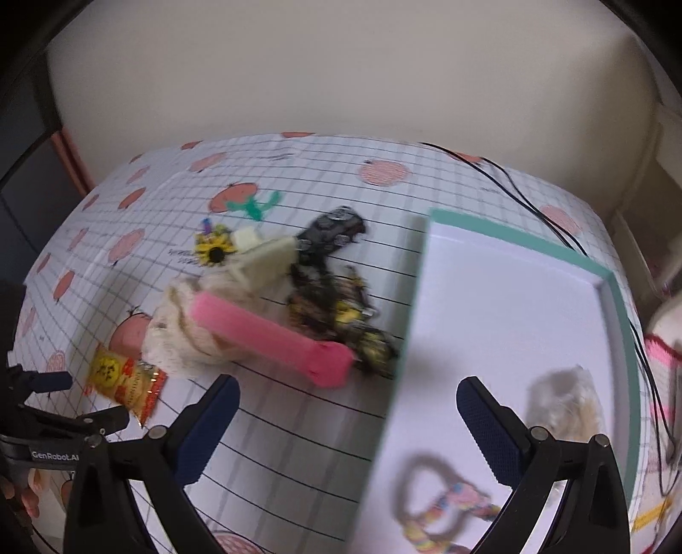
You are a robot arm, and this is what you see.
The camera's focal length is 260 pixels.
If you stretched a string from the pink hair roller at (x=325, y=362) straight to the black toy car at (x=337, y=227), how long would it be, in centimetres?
12.0 cm.

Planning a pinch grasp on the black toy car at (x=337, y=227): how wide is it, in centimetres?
3.3 cm.

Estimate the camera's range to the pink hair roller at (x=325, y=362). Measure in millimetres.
145 mm.

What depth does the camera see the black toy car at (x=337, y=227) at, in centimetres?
21.6 cm.

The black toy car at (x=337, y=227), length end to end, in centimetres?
6.2 cm.

